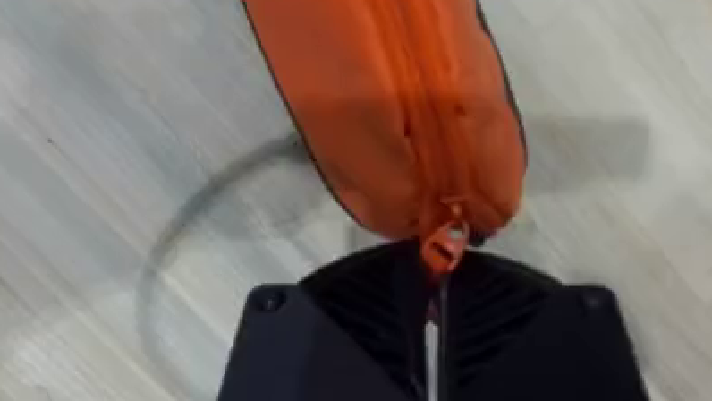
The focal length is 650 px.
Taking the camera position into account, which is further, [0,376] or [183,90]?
[0,376]

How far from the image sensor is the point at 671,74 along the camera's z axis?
0.988ft

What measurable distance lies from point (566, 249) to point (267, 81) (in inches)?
6.48

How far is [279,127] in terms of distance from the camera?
30.7cm

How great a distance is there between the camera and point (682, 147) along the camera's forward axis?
1.008 feet

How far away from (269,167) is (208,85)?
4.5 centimetres

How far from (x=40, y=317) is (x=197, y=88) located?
0.131 meters

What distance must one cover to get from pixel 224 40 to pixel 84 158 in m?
0.083

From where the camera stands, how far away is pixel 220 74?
303 mm

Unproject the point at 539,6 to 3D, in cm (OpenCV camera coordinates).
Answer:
(8.5, -9.0, 29.6)

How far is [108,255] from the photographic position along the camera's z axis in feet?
1.041

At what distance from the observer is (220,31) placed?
0.982 feet

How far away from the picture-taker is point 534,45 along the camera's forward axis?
299 mm

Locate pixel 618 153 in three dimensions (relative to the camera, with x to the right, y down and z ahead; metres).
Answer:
(0.128, -0.023, 0.308)

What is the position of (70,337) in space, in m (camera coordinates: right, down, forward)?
(-0.133, 0.065, 0.324)

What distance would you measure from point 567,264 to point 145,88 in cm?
21.5

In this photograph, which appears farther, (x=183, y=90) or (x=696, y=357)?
(x=696, y=357)

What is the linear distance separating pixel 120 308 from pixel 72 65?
0.371 feet

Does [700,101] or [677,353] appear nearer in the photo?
[700,101]

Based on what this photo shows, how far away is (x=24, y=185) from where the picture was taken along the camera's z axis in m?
0.312

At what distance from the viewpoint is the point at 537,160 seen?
30.9 centimetres
